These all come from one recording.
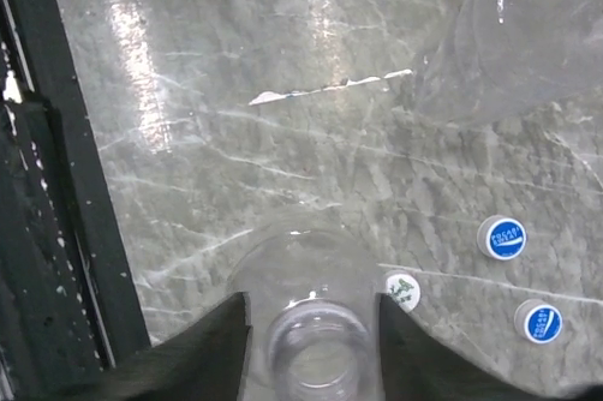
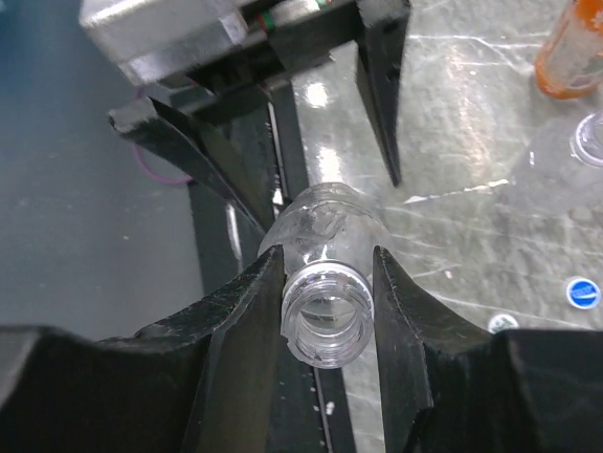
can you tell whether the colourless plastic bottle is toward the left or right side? right
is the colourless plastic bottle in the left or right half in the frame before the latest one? right
